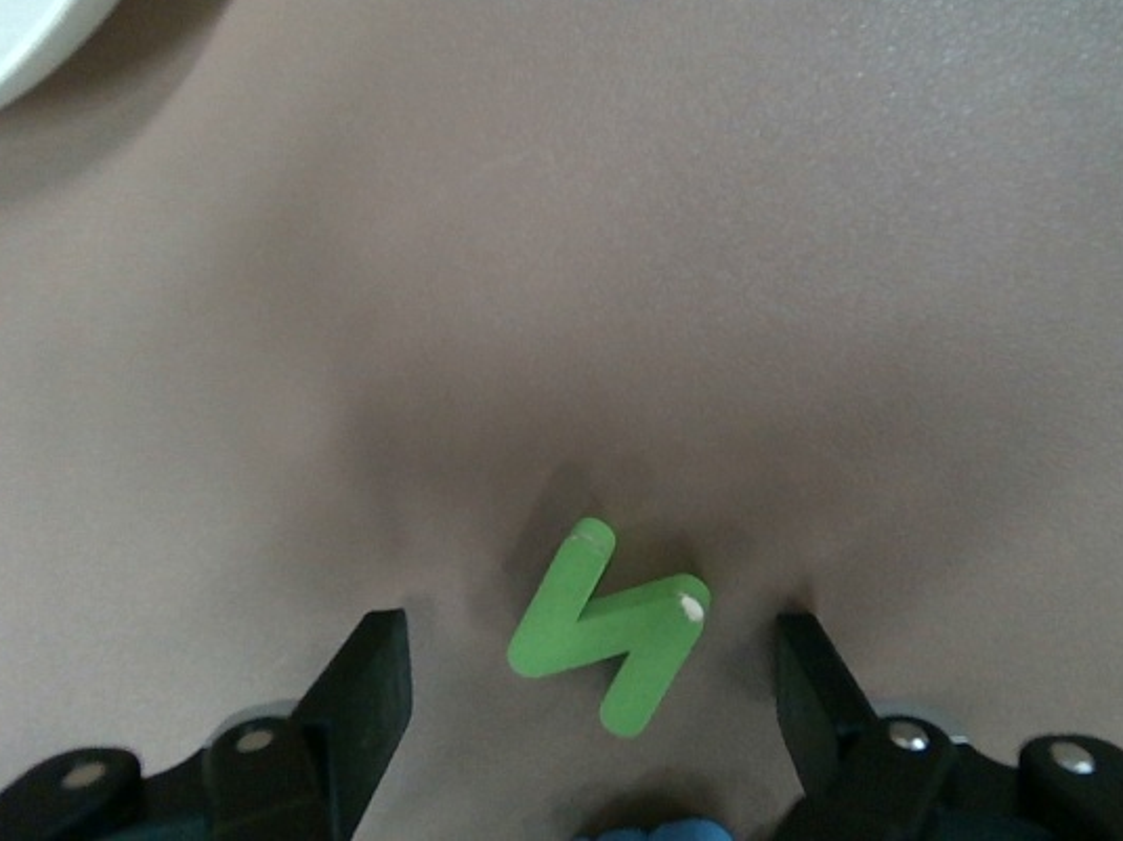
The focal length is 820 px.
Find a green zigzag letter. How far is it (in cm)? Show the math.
Pixel: (603, 623)
Edges: (540, 586), (679, 670)
Span in the image = √((679 − 540)² + (670 − 586)²) = 162 px
True span ≈ 2.9 cm
Distance = focal length × true span / span in the image = 820 × 2.9 / 162 = 14.7 cm
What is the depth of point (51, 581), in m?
0.19
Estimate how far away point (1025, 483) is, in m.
0.13
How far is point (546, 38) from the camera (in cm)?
14.2
